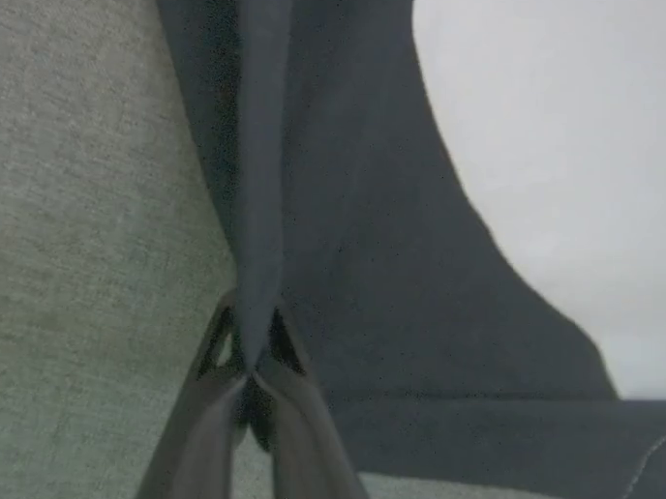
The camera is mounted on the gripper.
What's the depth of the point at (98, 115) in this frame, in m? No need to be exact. Estimated at 0.11m.
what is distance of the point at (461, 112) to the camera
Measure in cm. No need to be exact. About 17cm from the camera.
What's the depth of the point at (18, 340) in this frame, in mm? Its depth is about 108mm.
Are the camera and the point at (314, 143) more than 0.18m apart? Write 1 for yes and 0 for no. 0
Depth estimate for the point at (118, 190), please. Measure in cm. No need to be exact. The depth is 12cm.
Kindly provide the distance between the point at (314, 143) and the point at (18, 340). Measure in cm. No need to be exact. About 10cm.
